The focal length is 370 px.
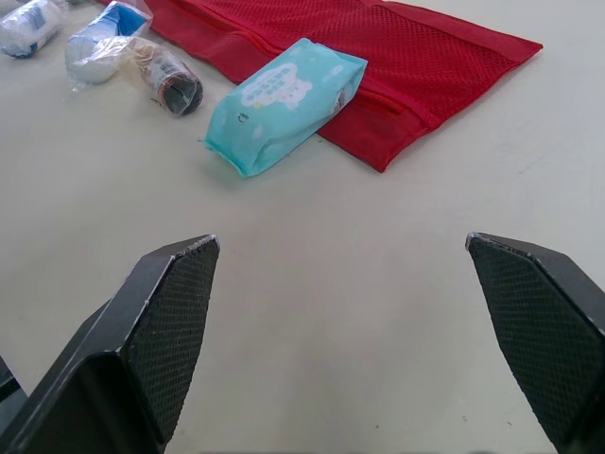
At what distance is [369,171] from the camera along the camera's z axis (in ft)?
0.617

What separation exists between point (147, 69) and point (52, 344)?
7.35 inches

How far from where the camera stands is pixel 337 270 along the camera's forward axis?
0.148 meters

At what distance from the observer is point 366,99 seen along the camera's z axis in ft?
0.731

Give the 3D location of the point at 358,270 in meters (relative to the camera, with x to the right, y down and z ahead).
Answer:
(0.022, 0.017, 0.146)

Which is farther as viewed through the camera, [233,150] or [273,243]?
[233,150]

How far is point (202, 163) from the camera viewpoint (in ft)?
0.672

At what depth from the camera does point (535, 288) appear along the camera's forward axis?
7.1cm

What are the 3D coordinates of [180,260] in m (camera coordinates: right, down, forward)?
(-0.026, 0.007, 0.076)

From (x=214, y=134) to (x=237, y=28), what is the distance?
129 mm

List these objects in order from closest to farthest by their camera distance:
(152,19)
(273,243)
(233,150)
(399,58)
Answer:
1. (273,243)
2. (233,150)
3. (399,58)
4. (152,19)

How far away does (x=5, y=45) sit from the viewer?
1.028 ft

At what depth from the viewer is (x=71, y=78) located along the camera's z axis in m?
0.288

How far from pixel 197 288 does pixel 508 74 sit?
0.244 m

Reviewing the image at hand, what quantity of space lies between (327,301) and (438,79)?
165 mm

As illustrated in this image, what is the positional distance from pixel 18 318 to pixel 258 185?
0.390 feet

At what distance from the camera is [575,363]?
6.2cm

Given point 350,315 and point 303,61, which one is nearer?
point 350,315

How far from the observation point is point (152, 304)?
6.3 centimetres

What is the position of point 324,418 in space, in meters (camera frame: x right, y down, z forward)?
(0.006, 0.058, 0.110)

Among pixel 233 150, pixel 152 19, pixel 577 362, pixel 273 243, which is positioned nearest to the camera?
pixel 577 362

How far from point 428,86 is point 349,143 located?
6.7cm

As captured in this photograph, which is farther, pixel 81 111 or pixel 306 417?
pixel 81 111
